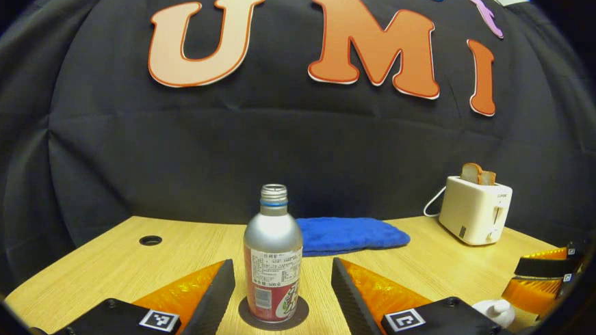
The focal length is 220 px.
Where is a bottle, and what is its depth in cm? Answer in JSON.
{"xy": [274, 236], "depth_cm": 18.7}
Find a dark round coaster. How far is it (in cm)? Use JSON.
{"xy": [301, 313], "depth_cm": 22.9}
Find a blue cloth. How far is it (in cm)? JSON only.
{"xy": [334, 234], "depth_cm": 42.6}
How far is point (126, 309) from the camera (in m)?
0.07
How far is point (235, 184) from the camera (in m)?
0.49
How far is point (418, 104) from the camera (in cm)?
44.0
